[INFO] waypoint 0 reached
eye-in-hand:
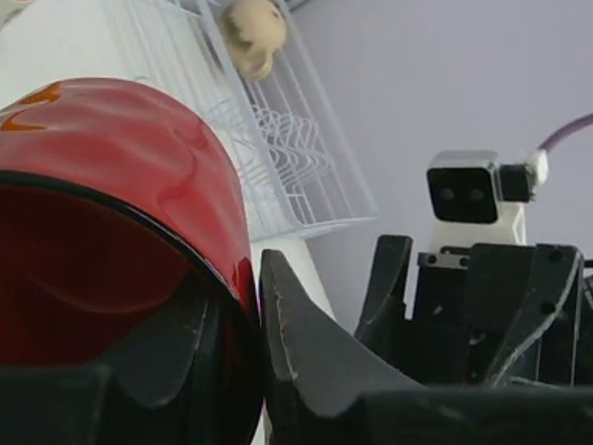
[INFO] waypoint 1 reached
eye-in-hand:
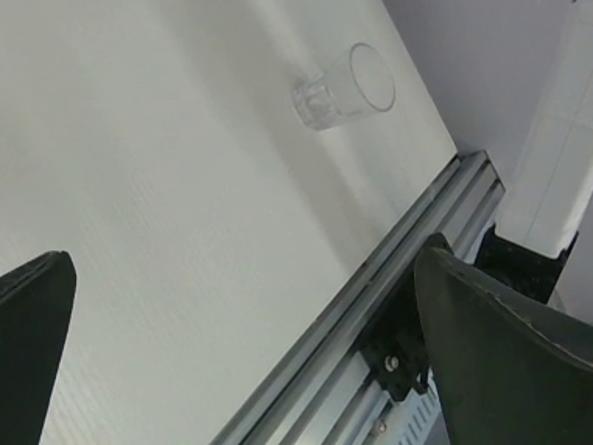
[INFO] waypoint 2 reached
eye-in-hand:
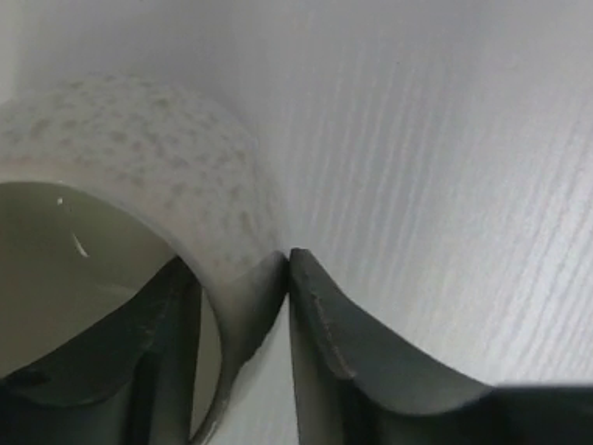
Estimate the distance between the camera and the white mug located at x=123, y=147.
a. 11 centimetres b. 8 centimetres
a. 11 centimetres
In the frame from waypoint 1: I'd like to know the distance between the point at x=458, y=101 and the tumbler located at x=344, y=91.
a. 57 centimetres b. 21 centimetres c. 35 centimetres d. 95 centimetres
c. 35 centimetres
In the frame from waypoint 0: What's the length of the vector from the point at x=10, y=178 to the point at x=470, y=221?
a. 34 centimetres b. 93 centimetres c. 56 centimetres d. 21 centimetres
a. 34 centimetres
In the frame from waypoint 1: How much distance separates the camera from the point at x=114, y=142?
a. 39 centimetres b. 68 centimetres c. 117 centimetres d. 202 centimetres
a. 39 centimetres
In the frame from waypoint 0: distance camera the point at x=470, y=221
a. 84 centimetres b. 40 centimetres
b. 40 centimetres
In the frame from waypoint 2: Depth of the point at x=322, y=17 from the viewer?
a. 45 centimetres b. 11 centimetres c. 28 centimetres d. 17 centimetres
d. 17 centimetres
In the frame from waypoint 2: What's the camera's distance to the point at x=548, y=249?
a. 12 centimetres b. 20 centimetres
b. 20 centimetres
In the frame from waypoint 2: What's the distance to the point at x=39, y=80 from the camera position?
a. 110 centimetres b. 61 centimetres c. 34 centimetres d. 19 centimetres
d. 19 centimetres
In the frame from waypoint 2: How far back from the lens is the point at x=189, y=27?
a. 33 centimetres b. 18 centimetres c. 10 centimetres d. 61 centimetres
b. 18 centimetres
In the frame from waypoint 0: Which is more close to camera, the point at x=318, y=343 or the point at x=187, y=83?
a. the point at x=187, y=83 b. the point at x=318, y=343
b. the point at x=318, y=343
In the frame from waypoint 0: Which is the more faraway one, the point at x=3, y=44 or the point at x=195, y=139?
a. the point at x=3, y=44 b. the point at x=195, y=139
a. the point at x=3, y=44
